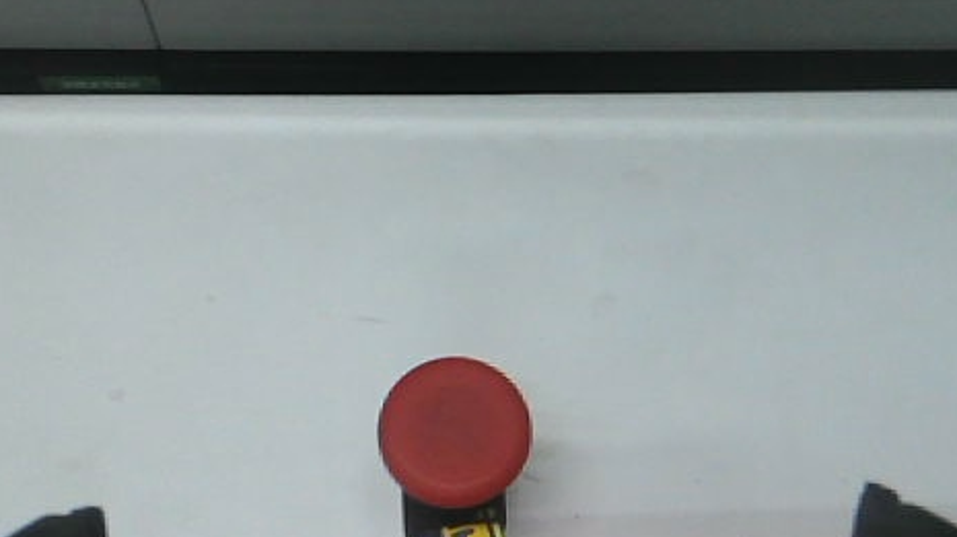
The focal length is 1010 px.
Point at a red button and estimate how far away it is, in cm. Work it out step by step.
Pixel: (453, 426)
Edge pixels: (379, 433), (529, 433)
Apparent size = 529 - 379 = 150 px
True size ≈ 3.7 cm
Depth = focal length · true size / apparent size = 1010 · 3.7 / 150 = 24.9 cm
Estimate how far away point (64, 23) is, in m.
0.352
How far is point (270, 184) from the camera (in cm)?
36.4
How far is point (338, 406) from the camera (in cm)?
33.2
